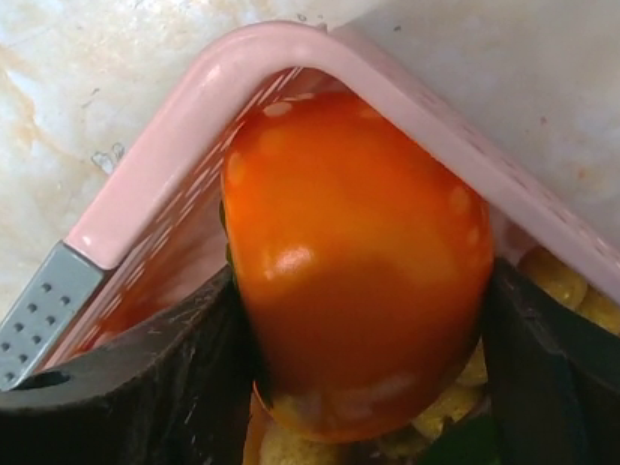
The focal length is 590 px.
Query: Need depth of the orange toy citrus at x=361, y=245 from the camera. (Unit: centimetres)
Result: 10.9
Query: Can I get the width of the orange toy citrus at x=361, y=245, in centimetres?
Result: 5.2
